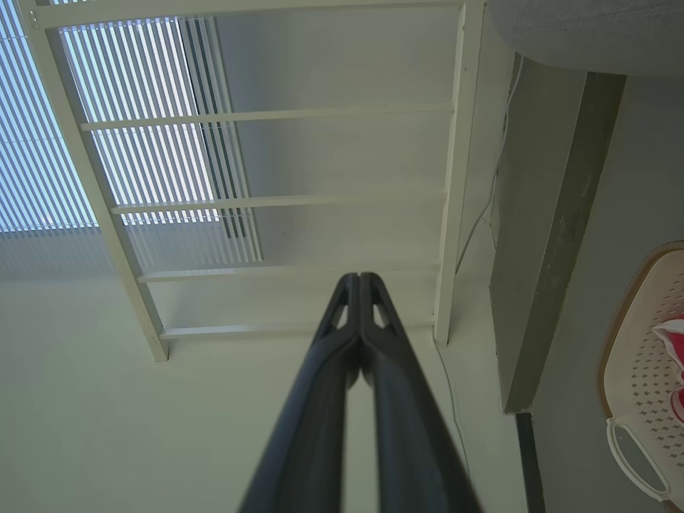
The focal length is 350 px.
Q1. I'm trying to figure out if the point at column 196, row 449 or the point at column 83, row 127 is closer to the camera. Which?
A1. the point at column 83, row 127

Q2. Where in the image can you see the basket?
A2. column 641, row 370

